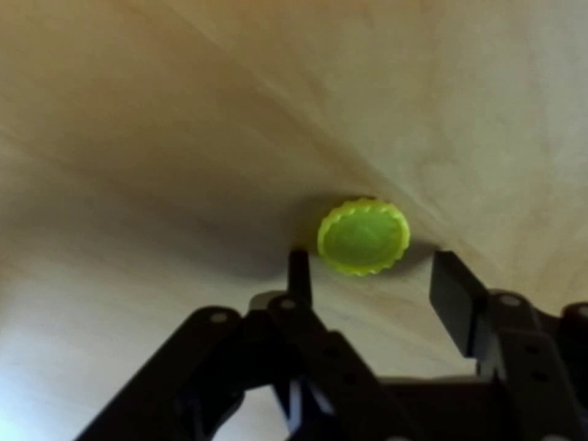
gripper opening for the yellow disc (cm) ... 3.2
the yellow disc camera distance (cm) ... 15.5
